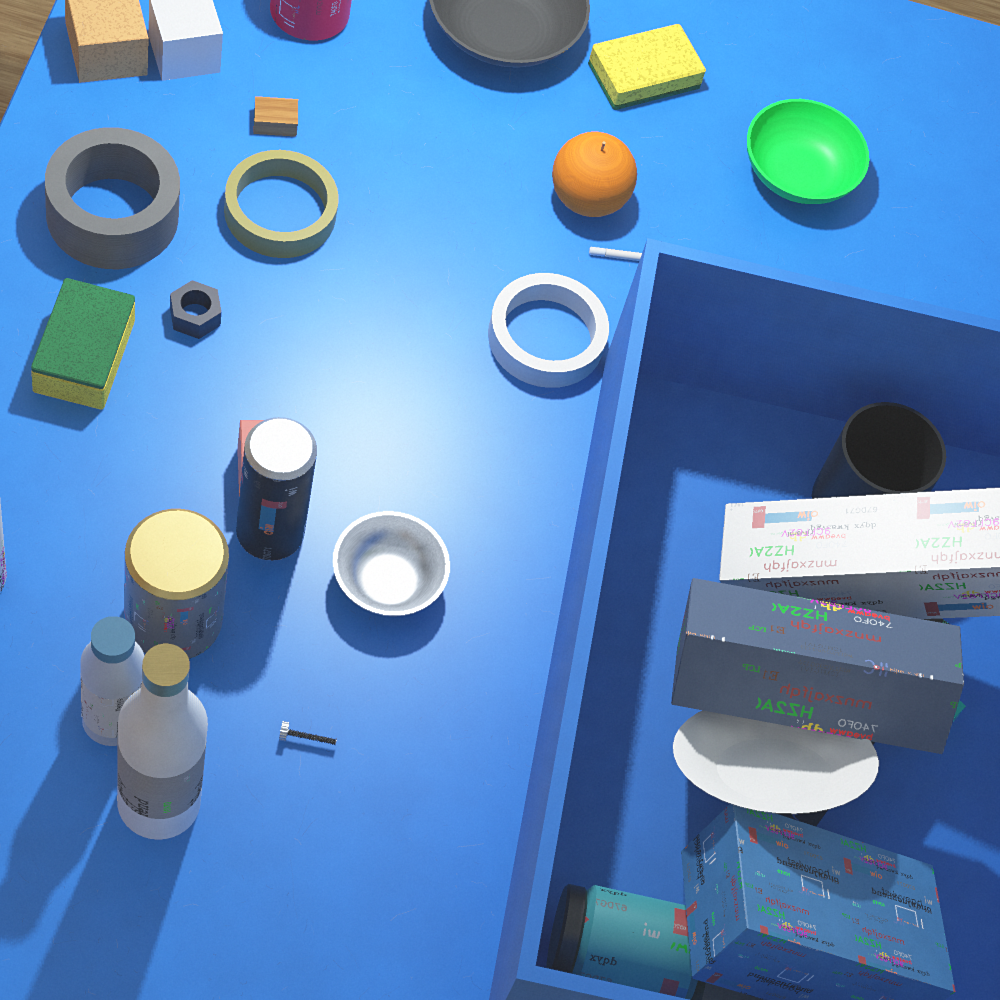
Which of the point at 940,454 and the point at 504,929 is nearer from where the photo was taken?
the point at 504,929

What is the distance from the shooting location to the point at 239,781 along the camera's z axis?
5.533 ft

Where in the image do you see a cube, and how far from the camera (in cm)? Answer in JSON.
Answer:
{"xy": [185, 37], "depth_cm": 195.3}

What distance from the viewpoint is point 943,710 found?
1621mm

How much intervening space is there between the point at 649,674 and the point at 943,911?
0.925ft

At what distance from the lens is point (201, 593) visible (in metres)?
1.638

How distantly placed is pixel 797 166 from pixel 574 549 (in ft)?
1.536

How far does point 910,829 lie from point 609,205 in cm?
58.2

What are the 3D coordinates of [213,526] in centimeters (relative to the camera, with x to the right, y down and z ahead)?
(-20.7, 1.9, 166.2)

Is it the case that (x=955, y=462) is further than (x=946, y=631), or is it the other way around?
(x=955, y=462)

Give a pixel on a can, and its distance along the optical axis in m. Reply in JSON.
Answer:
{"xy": [175, 580], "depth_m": 1.636}

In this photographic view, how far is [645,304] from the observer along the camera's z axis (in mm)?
1741

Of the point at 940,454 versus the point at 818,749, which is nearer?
the point at 818,749

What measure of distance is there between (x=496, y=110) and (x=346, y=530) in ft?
1.523

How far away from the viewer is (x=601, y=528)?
1.639 metres

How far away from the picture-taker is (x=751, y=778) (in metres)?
1.620

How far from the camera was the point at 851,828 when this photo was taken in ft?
5.699

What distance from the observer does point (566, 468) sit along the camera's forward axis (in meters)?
1.860

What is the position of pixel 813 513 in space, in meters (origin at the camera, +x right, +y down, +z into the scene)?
(0.236, 0.010, 1.733)
